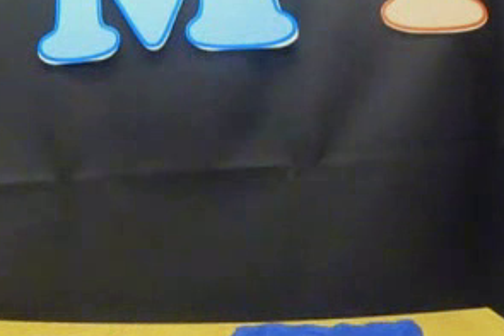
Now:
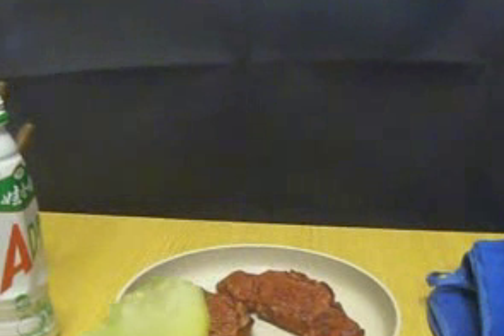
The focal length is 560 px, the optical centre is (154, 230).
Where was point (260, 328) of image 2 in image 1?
out of view
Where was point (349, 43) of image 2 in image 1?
[157, 155]
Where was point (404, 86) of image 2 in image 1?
[208, 191]
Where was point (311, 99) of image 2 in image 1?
[124, 208]
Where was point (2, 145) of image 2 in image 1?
out of view
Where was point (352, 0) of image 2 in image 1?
[160, 116]
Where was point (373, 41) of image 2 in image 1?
[178, 152]
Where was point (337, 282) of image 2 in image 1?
out of view
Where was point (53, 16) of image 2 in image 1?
out of view
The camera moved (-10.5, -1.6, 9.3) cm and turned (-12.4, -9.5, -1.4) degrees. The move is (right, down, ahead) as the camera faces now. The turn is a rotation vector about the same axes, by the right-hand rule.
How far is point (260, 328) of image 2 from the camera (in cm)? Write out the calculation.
In image 1: out of view, so can't triangulate
Estimated depth ≈ 43.0 cm
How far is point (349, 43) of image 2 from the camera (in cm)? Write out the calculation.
In image 1: (157, 155)
Lens distortion: too large to triangulate
Estimated depth ≈ 61.7 cm
